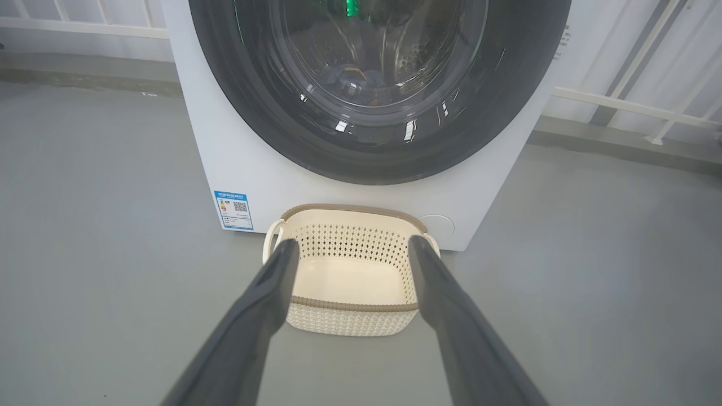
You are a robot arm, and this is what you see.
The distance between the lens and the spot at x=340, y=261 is 0.583 metres.
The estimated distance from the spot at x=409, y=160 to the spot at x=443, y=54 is 0.155 metres.
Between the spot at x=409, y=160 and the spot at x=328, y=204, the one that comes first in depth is the spot at x=409, y=160.
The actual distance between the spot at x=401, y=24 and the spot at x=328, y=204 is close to 0.320 metres.
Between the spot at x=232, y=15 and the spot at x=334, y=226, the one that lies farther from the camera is the spot at x=334, y=226.
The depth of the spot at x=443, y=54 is 0.374 metres.
